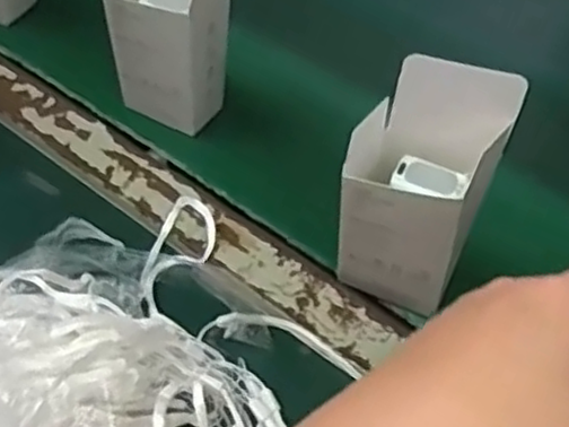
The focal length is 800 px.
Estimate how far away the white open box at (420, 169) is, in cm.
42.7
